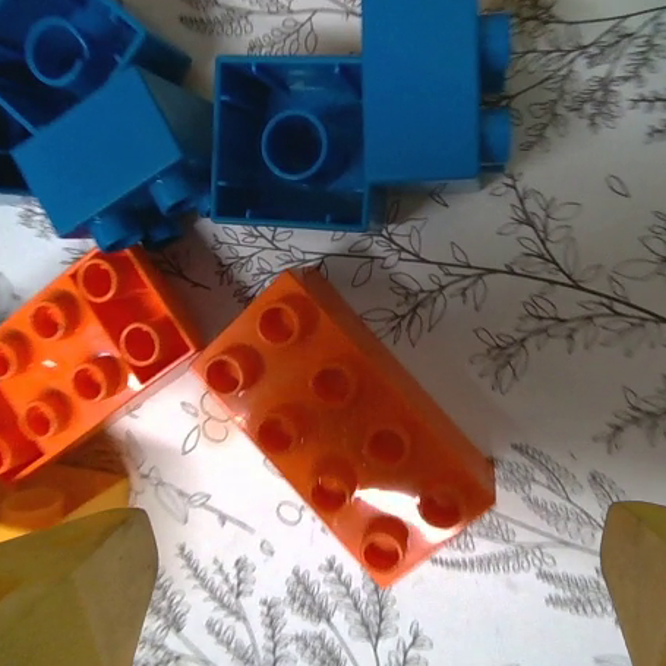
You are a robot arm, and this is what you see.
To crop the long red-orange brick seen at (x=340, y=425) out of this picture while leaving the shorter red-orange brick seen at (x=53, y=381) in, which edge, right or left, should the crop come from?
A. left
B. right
B. right
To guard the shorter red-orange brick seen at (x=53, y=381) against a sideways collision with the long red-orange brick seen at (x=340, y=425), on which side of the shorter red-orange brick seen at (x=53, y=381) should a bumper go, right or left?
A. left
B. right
B. right
